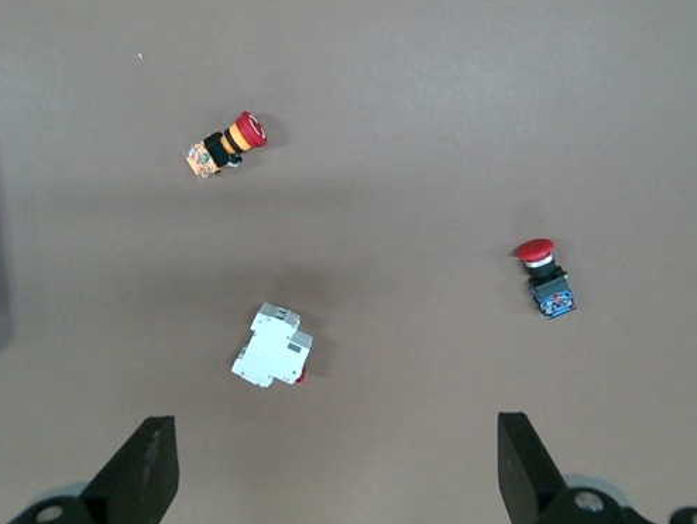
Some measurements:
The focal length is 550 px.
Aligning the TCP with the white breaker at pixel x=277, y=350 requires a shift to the left.
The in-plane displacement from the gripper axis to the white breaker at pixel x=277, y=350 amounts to 0.08 m left and 0.12 m down.
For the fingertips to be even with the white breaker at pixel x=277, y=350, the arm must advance 0.39 m.
